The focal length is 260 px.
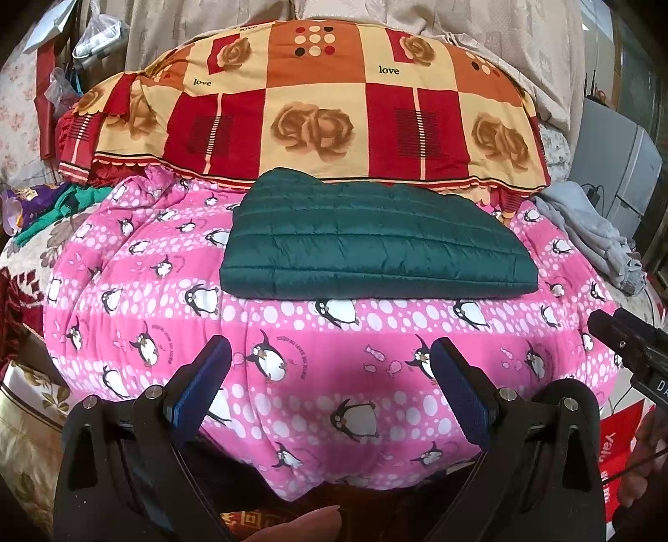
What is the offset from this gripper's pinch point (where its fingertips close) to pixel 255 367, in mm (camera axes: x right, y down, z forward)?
(-84, 70, 136)

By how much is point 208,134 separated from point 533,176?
0.895 metres

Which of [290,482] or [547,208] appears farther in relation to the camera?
[547,208]

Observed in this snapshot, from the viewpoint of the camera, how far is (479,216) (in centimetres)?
37.5

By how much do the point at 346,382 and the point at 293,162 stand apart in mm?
518

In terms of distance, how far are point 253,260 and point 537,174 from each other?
2.480ft

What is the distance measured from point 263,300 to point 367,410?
18.5 centimetres

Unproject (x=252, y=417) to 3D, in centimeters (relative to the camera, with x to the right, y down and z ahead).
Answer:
(-8.6, 15.8, 24.3)

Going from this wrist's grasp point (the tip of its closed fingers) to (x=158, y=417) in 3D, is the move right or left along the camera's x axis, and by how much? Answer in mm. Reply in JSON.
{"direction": "left", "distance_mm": 52}

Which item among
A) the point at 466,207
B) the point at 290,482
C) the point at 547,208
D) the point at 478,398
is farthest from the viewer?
the point at 547,208

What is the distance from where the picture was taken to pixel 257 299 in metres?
0.323

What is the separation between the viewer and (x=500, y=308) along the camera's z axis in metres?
0.336

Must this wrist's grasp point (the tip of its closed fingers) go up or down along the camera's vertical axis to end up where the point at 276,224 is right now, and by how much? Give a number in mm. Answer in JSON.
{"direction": "up", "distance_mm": 96}

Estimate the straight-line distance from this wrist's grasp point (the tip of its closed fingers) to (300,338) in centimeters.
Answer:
17.0

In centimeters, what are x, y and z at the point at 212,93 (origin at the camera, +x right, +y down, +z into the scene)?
(-33.3, -50.9, 53.8)

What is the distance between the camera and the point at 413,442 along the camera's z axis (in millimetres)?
248

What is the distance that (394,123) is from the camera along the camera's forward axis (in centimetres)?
56.1

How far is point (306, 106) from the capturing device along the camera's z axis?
556 mm

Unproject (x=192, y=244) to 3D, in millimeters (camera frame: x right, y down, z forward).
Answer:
(-241, -50, 401)

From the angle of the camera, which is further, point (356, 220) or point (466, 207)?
point (466, 207)

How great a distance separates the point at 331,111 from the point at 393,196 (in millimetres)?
364

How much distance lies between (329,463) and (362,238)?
28.0 centimetres

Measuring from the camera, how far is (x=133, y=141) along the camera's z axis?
0.422m

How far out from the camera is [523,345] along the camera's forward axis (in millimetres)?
293

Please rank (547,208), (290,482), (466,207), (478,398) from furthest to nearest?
(547,208)
(466,207)
(290,482)
(478,398)

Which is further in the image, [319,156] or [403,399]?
[319,156]

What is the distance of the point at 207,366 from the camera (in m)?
0.087
